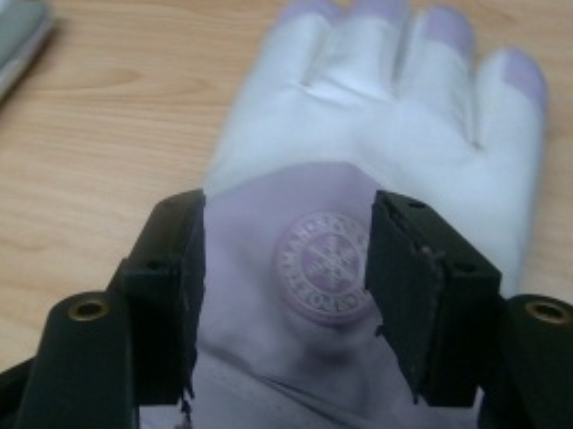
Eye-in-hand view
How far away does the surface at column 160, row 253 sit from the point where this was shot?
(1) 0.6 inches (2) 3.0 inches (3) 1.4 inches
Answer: 2
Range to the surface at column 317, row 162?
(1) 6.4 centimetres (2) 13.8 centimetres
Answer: 2
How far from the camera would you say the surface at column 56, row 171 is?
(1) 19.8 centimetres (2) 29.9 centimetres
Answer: 1
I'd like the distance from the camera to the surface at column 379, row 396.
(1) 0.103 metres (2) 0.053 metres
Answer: 1
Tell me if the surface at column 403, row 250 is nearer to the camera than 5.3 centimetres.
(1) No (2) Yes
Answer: 1
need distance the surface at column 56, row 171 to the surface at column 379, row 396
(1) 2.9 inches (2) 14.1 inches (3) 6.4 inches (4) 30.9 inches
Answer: 3
